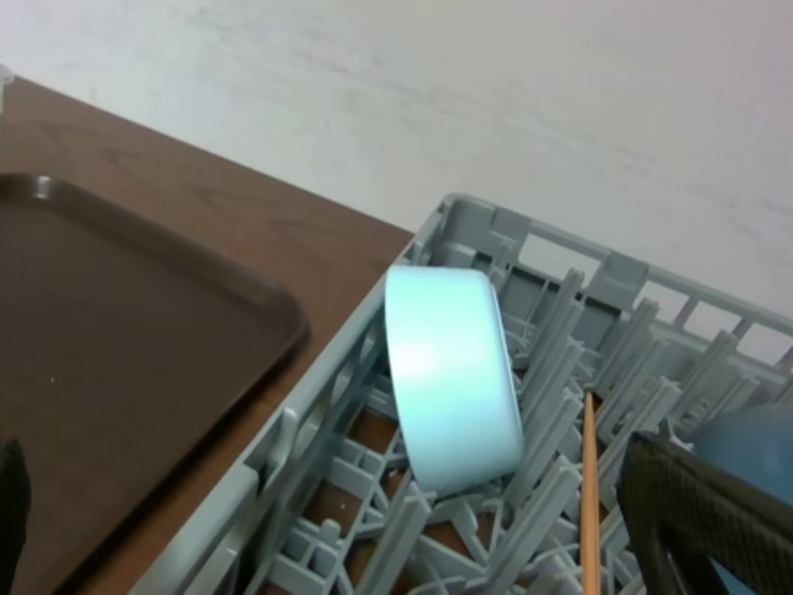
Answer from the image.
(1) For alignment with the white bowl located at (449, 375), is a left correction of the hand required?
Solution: No
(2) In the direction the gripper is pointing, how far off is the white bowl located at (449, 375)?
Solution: 13 cm
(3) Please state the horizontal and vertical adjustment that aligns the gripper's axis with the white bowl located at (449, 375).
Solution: 5 cm right / 7 cm down
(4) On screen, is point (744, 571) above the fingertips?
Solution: No
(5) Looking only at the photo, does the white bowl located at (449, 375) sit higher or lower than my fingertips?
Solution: Higher
